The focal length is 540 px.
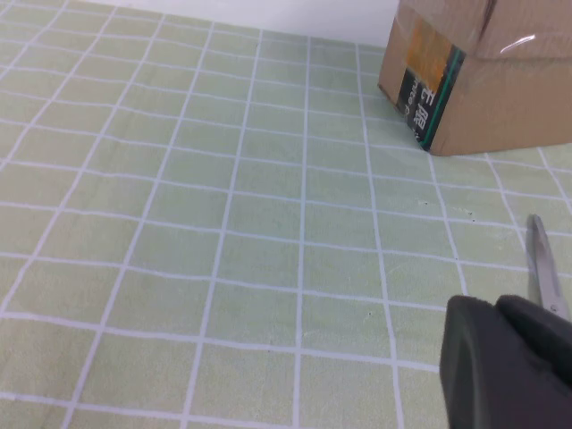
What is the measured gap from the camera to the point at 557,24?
0.355 m

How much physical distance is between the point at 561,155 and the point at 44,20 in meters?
0.468

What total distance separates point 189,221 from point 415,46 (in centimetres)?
22.4

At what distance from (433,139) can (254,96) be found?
148mm

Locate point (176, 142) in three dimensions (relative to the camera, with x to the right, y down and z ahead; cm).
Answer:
(-7.6, -6.0, 38.6)

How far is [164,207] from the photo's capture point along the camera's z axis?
1.092ft

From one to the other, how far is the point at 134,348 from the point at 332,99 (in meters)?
0.285

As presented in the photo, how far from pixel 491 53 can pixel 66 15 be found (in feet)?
1.270

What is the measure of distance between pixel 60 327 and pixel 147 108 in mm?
207

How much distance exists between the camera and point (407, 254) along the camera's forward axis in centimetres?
32.8

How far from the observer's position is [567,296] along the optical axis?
0.320 meters

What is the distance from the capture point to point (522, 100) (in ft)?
1.301

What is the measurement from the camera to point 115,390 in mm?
241

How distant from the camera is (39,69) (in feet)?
1.437

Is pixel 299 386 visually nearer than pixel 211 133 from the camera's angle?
Yes

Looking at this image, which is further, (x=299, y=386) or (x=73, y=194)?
(x=73, y=194)

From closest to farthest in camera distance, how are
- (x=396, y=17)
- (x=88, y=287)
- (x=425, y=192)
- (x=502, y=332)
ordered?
(x=502, y=332) → (x=88, y=287) → (x=425, y=192) → (x=396, y=17)

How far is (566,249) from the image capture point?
351 mm

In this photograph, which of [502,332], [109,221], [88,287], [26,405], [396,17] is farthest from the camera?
[396,17]

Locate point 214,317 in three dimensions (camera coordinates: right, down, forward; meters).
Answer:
(-0.035, 0.046, 0.276)

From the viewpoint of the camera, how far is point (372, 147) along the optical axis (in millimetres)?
413

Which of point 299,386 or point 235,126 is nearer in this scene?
point 299,386

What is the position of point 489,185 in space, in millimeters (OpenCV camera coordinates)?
(149, -30, 394)
